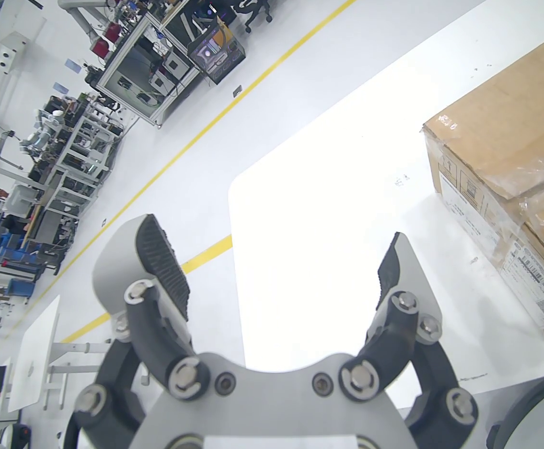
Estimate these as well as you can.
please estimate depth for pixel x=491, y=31 37.2 centimeters or so.
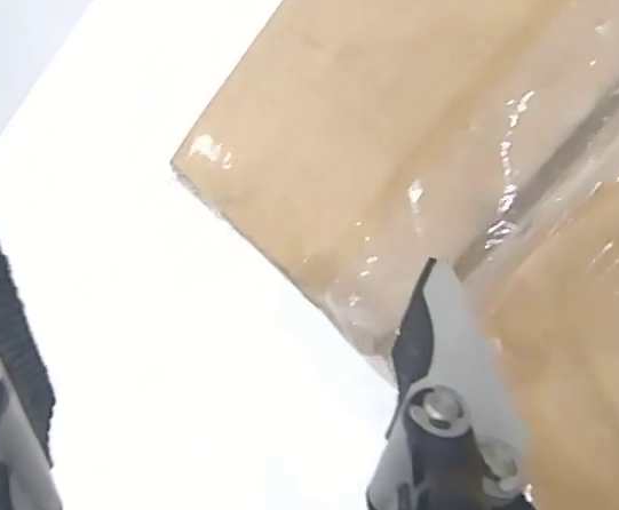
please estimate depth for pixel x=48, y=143 48.9 centimeters or so.
